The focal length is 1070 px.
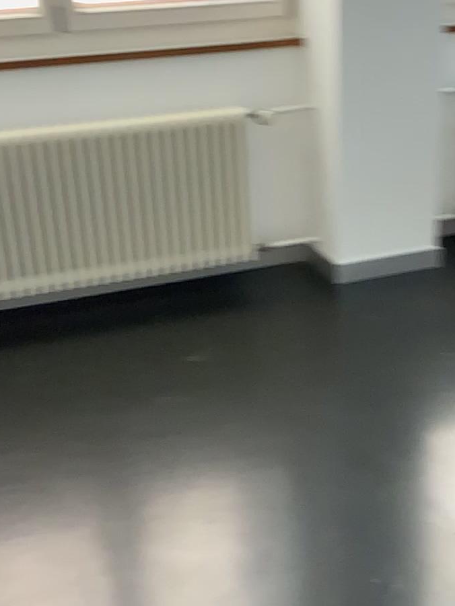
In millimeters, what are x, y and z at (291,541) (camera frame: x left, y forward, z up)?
(-159, 2650, -595)

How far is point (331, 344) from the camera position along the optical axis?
12.2ft

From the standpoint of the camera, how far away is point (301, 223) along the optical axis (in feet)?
14.7

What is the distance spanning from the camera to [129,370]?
3620 mm

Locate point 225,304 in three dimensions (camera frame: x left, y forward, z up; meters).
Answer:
(0.01, 4.12, -0.01)

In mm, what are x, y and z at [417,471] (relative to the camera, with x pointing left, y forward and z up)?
(-525, 2922, -464)

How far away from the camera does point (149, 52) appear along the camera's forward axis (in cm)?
406

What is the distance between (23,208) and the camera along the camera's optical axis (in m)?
3.95

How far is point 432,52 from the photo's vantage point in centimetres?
429

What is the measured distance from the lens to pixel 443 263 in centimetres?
446

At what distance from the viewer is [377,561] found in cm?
255

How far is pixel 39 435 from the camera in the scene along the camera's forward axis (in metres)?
3.23
